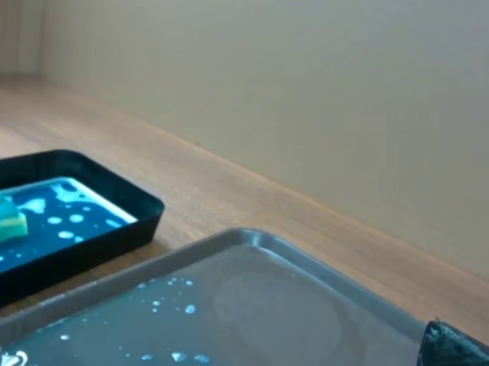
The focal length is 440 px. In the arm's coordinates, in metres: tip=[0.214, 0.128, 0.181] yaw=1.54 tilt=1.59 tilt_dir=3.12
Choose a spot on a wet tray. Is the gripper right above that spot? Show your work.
Wet tray: pixel (92, 215)
Where the gripper would land: below the picture
Gap right in the picture ≈ -0.099 m
Gap up in the picture ≈ 0.362 m
Picture right, in the arm's axes = (cos(yaw), sin(yaw)) = (cos(1.54), sin(1.54)) = (0.031, 1.000)
Picture up, in the arm's axes = (-sin(yaw), cos(yaw)) = (-1.000, 0.031)
Move = gap right * picture right + gap up * picture up = -0.099 * (0.031, 1.000) + 0.362 * (-1.000, 0.031) = (-0.365, -0.088) m
Goal = tip + move = (0.214, 0.128) + (-0.365, -0.088) = (-0.151, 0.040) m
Length of the move = sqrt((-0.365)^2 + (-0.088)^2) = 0.375 m
Lined up (within 0.02 m)? 0.375 >= 0.02, so no
